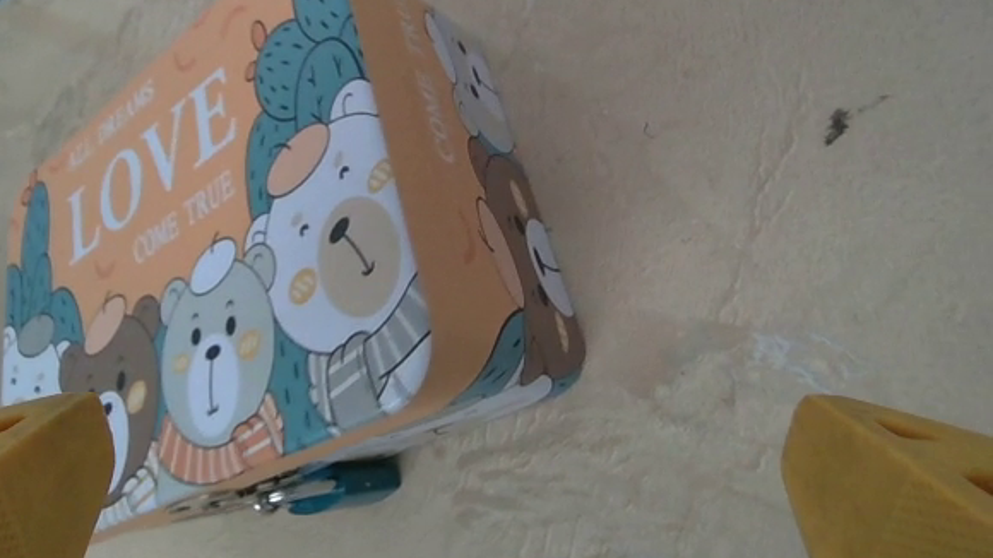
Compute the depth of the padlock at (339, 483) in camera coordinates.
(1) 192 millimeters (2) 53 millimeters (3) 101 millimeters

1

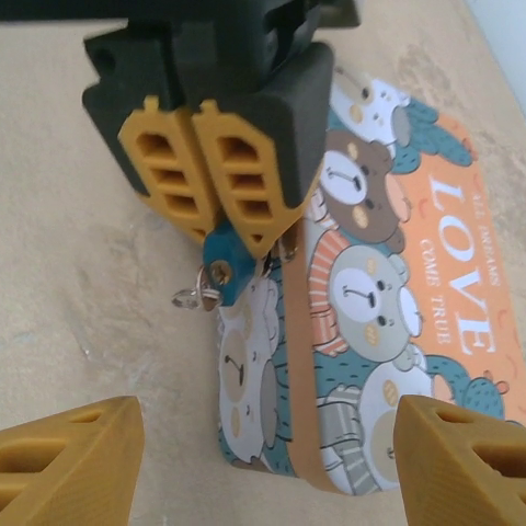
Compute the depth of the small blue padlock at (228, 255) in camera coordinates.
(1) 136 millimeters (2) 629 millimeters (3) 292 millimeters (4) 63 millimeters

1

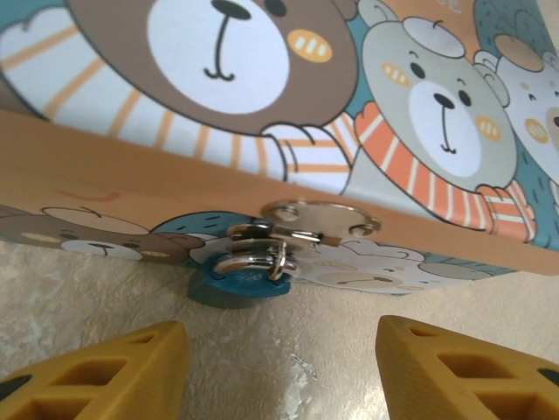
Compute the depth of the tin at (419, 114) in camera coordinates.
(1) 191 millimeters (2) 67 millimeters (3) 113 millimeters

2

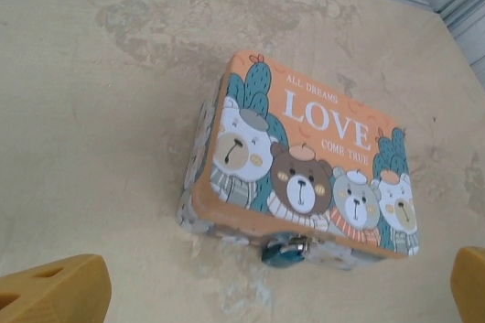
Compute the depth of the tin at (305, 146) in camera coordinates.
(1) 260 millimeters (2) 148 millimeters

1

